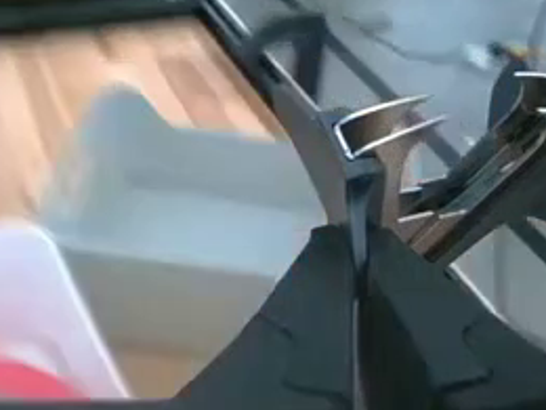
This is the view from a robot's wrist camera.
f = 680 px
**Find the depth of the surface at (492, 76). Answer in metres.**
2.370 m

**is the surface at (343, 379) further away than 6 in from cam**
Nope

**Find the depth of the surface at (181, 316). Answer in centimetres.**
35.1 cm

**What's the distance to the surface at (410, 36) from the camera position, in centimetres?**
251.7 cm

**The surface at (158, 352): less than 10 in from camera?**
Nope

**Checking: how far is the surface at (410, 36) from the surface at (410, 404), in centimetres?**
258.2 cm

